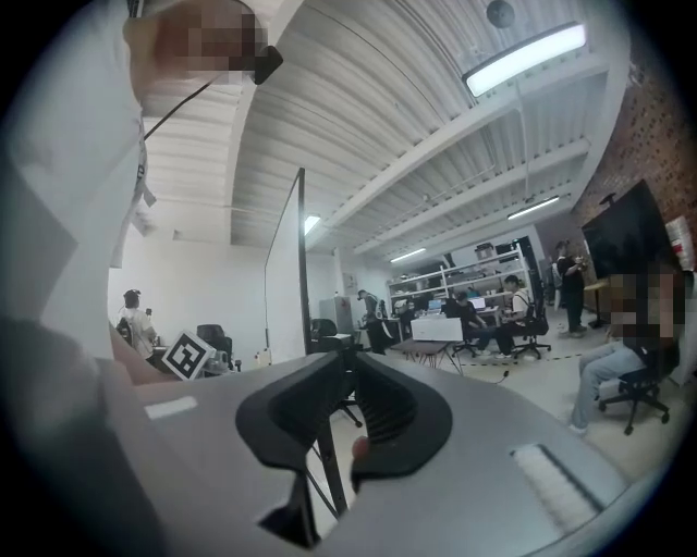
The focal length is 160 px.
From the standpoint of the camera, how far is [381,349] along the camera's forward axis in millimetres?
3148

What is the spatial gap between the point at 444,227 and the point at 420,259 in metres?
1.197

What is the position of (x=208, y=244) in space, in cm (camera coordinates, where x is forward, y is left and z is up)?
(262.8, 279.3, 54.8)

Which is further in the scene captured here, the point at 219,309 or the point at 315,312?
the point at 315,312

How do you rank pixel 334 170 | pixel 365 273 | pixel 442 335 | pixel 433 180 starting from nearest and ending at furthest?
1. pixel 442 335
2. pixel 334 170
3. pixel 433 180
4. pixel 365 273

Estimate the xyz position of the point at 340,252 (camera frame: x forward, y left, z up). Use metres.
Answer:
(4.327, 0.268, 0.508)

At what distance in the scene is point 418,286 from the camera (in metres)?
4.537

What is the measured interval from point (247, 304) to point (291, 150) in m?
2.705

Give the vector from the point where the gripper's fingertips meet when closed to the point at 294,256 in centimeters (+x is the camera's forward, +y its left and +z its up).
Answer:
(33.3, 14.7, 9.7)

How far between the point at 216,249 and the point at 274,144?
2.487 m

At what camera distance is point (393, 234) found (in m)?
3.603

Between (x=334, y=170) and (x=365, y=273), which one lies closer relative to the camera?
(x=334, y=170)

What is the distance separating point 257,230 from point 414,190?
9.406ft

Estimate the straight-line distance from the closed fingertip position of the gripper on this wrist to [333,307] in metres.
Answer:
3.330

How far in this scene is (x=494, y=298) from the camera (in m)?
2.869

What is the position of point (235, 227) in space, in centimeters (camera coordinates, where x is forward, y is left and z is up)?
(263.6, 212.2, 81.8)

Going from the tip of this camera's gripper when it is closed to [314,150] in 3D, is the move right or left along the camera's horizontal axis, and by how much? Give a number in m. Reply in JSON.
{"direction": "left", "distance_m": 0.379}

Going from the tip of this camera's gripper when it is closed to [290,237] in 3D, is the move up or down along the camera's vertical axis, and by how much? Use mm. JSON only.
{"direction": "up", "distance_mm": 163}

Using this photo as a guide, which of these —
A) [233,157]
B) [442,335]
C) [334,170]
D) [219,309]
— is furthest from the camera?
[219,309]

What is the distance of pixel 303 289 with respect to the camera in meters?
0.383

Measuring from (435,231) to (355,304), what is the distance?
2778 millimetres

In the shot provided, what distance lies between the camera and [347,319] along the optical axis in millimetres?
3485

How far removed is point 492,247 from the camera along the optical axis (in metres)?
3.013

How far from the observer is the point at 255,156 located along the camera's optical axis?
4.572 feet

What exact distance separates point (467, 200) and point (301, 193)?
3014 millimetres

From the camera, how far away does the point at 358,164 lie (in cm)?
177.4

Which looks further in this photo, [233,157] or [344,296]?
[344,296]
